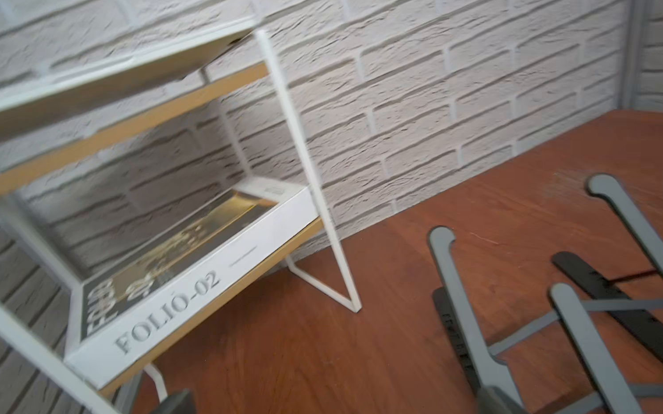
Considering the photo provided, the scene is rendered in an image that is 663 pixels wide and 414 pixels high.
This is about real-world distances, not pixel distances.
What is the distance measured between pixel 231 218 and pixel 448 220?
0.390 m

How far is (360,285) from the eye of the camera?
493 mm

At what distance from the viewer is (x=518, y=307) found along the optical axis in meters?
0.358

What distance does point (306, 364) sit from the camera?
15.76 inches

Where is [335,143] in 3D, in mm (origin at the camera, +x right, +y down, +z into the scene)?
(9, -115, 602)

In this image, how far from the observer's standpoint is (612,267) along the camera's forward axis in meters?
0.357

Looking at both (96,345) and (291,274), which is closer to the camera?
(96,345)

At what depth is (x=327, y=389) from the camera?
36.0cm

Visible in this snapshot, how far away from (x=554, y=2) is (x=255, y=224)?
72.2 centimetres

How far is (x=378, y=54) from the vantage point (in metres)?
0.569

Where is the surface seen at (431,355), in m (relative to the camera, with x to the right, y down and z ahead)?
(0.122, 0.171, 0.349)

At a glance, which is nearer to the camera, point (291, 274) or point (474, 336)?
point (474, 336)

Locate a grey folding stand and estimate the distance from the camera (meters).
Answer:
(593, 346), 0.244 meters

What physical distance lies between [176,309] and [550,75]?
81.8 cm

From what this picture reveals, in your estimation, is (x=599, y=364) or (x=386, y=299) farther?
(x=386, y=299)

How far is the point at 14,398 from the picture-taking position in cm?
37.5

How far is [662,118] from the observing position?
22.93 inches

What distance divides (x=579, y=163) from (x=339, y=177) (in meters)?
0.455
